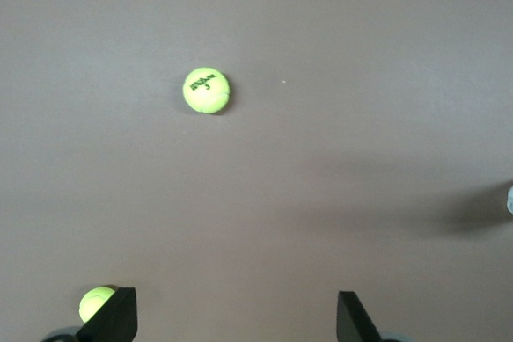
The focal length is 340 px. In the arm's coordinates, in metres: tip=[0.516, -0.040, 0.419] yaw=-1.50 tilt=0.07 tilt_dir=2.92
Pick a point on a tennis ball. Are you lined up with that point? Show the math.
Tennis ball: pixel (206, 89)
Spot straight below the gripper: (257, 180)
Error right in the picture ≈ -0.070 m
Error up in the picture ≈ 0.146 m
Picture right, in the arm's axes = (cos(yaw), sin(yaw)) = (cos(-1.50), sin(-1.50)) = (0.071, -0.997)
Picture up, in the arm's axes = (-sin(yaw), cos(yaw)) = (0.997, 0.071)
Move = error right * picture right + error up * picture up = -0.070 * (0.071, -0.997) + 0.146 * (0.997, 0.071) = (0.141, 0.080) m
Goal = tip + move = (0.516, -0.040) + (0.141, 0.080) = (0.657, 0.040) m
Length of the move = sqrt(0.141^2 + 0.080^2) = 0.162 m
Lined up (within 0.02 m)? 0.162 >= 0.02, so no
